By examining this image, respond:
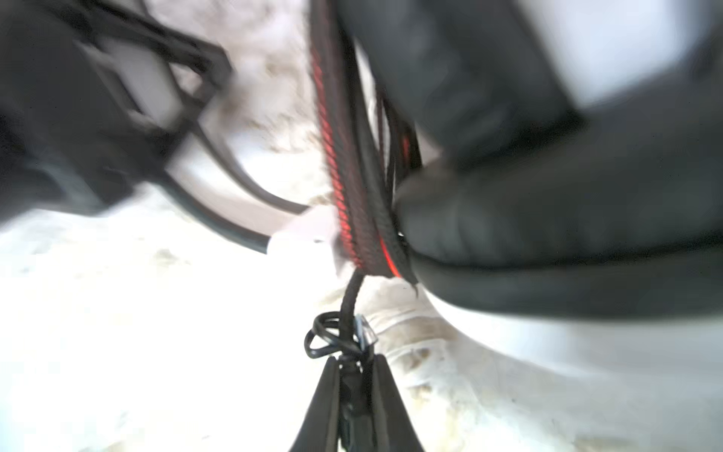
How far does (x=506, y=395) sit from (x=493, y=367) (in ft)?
0.04

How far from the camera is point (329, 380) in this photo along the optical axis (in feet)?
0.26

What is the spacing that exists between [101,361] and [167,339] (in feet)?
0.16

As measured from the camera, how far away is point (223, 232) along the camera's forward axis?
13.8cm

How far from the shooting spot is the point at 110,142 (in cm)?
7.2

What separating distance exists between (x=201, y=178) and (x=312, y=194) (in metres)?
0.07

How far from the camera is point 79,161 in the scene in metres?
0.07

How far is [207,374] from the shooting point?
149mm

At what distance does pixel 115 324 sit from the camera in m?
0.16

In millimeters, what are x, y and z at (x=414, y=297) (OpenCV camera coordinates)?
(31, 37, 135)

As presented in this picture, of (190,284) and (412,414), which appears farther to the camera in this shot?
(190,284)

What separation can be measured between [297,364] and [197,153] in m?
0.13

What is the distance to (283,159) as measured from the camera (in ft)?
0.49

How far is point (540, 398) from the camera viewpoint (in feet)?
0.41

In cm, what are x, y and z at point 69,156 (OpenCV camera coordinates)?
(-7.4, -1.6, 6.5)

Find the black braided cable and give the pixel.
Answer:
(349,302)

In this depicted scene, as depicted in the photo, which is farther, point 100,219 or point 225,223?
point 100,219

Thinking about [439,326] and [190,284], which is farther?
[190,284]
